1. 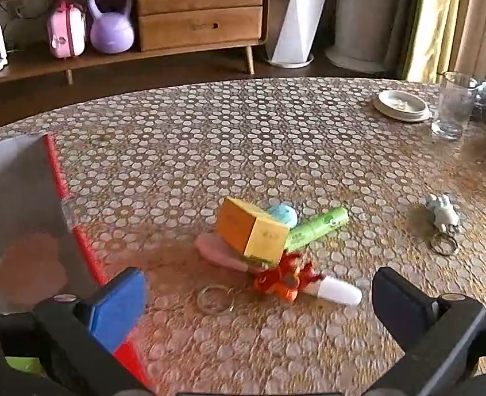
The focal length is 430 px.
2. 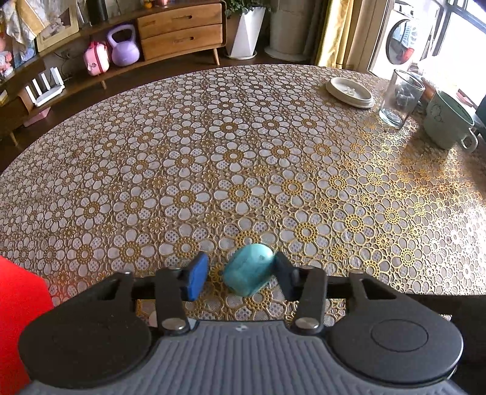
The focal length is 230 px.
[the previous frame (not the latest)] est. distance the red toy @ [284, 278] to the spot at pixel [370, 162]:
22.6 cm.
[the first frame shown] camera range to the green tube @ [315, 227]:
37.6 cm.
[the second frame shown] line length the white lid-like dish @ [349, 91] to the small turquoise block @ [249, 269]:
32.3 cm.
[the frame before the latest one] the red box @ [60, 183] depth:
26.8 cm.
